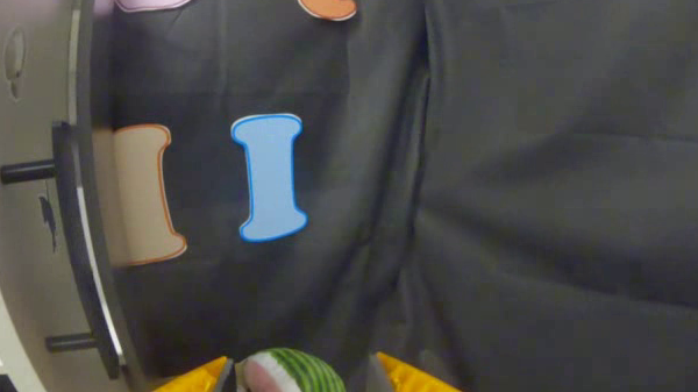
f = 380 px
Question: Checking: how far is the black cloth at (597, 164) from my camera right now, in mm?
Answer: 522

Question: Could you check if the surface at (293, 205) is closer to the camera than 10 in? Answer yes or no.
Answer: No.

